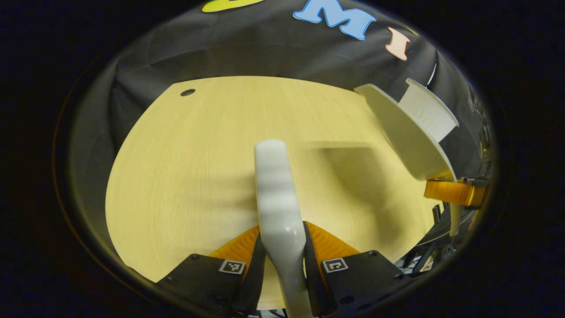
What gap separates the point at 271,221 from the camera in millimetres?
104

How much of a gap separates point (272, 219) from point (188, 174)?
172 mm

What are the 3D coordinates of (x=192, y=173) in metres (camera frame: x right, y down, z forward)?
(-0.147, 0.024, 0.194)

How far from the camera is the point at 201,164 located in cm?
20.7

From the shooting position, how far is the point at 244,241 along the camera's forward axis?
0.097 meters

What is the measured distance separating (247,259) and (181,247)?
5.80 inches

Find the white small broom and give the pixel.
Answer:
(274, 190)

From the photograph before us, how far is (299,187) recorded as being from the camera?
217 millimetres

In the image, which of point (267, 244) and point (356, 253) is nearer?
point (356, 253)

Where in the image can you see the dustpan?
[406,137]

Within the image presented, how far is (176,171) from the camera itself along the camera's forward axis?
0.620ft

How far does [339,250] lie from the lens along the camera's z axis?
3.06 inches

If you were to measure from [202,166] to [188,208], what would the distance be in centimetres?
8.2

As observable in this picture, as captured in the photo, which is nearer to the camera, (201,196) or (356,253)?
(356,253)

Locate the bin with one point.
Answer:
(430, 112)

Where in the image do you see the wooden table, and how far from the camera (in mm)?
[185,168], 196 mm

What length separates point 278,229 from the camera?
0.100m

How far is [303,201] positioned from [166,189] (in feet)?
0.752

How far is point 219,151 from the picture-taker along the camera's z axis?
0.227 metres

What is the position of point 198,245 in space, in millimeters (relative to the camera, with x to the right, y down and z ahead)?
(-116, 135, 134)

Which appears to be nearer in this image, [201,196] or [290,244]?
[290,244]
